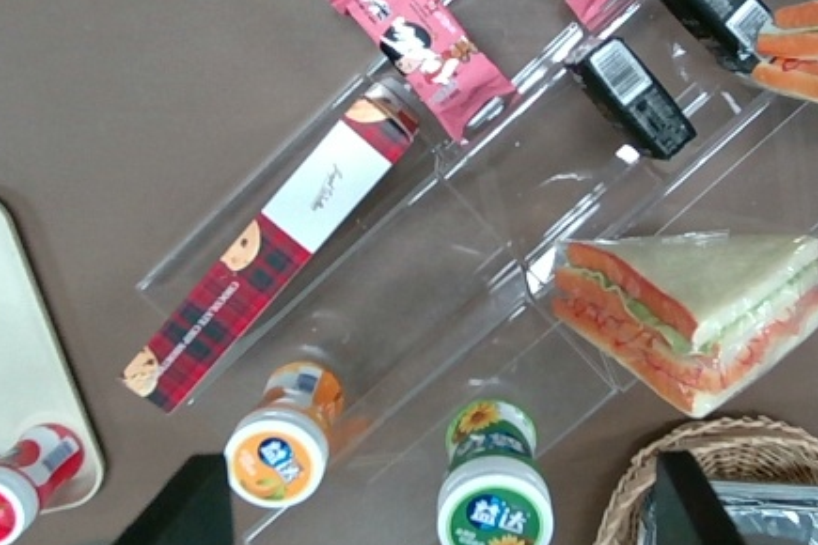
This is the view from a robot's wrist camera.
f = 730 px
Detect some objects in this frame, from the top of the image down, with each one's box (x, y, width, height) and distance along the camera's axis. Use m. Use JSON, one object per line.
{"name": "small black box", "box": [566, 38, 130, 122], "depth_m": 0.386}
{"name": "red plaid cookie box", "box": [122, 85, 295, 327], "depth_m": 0.421}
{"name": "white bottle green label", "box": [446, 400, 90, 70], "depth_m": 0.386}

